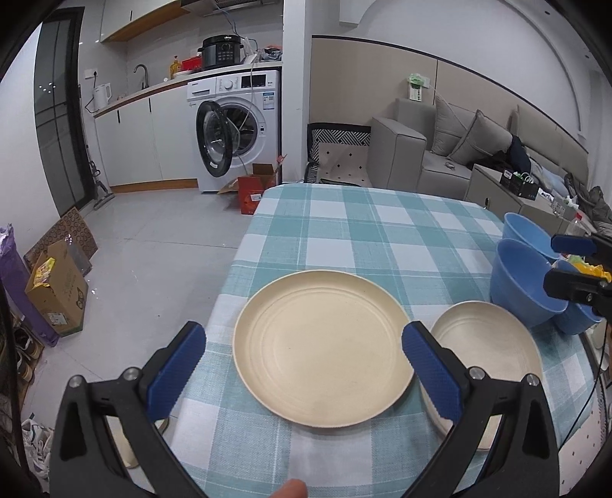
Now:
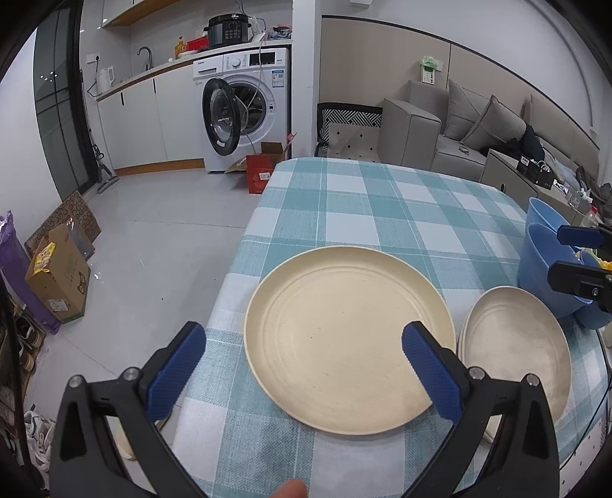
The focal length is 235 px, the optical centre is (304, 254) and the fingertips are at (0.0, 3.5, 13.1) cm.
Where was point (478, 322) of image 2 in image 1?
[442, 335]
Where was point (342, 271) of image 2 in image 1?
[318, 292]
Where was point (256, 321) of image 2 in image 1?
[243, 335]
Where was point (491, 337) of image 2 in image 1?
[457, 348]
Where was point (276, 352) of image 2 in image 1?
[260, 360]
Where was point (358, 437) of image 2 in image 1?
[331, 429]
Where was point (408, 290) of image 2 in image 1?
[377, 308]
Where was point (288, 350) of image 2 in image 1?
[271, 359]
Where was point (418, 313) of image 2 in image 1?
[385, 328]
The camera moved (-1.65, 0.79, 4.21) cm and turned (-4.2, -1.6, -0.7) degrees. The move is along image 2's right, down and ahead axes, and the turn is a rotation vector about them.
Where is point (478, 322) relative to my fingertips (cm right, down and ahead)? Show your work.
Same point in image 1: (442, 335)
Lens distortion: too large to triangulate
Estimated depth ≈ 20.3 cm
Right of the camera ≈ 19.7 cm
Down from the camera ≈ 7.7 cm
Offset = (right, down, depth) - fingertips = (19.7, 7.7, 20.3) - (0.0, 3.5, 13.1) = (19.7, 4.2, 7.2) cm
Is that point where the fingertips would close? no
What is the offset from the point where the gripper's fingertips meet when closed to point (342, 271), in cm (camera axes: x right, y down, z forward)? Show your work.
Same point in image 1: (318, 292)
Lens distortion: small
Without the rotation = (318, 292) rotated by (4.2, 1.6, 0.7) degrees = (324, 275)
Shift in x = 324 - 342 = -18 px
Pixels from centre = 324 - 304 = 20 px
Depth = (focal length × move right - pixels from centre × move ahead) / shift = (235 × (-1.65) - 20 × 4.21) / (-18) = (-387.75 - 84.2) / (-18) = -471.95 / (-18) = 26.2 cm
Right of the camera = (x - centre x) × depth / focal length = (342 - 304) × 26.2 / 235 = 4.2 cm
Down from the camera = (y - centre y) × depth / focal length = (271 - 254) × 26.2 / 235 = 1.9 cm
Offset = (right, down, depth) - fingertips = (4.2, 1.9, 26.2) - (0.0, 3.5, 13.1) = (4.2, -1.6, 13.1) cm
Is that point where the fingertips would close? no
